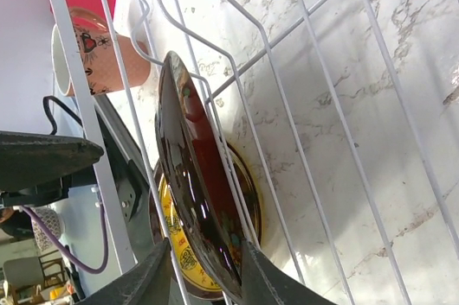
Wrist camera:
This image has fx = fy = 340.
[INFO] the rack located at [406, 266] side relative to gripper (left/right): Right
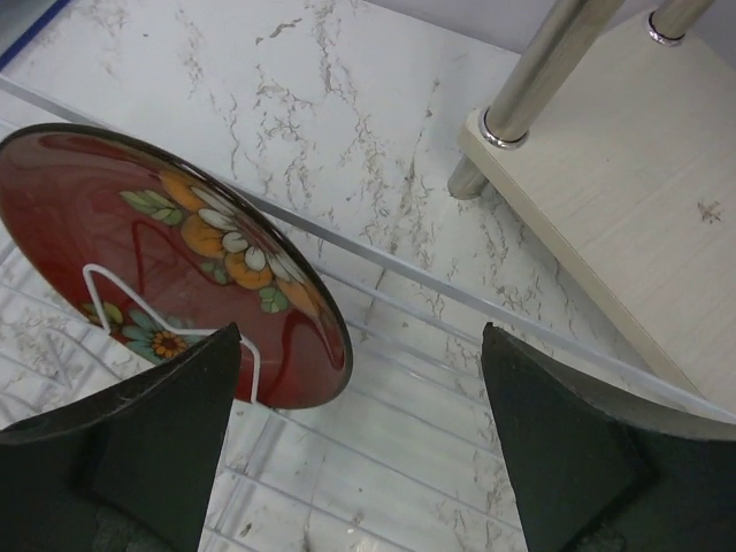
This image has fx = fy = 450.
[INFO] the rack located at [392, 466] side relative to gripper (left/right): Right
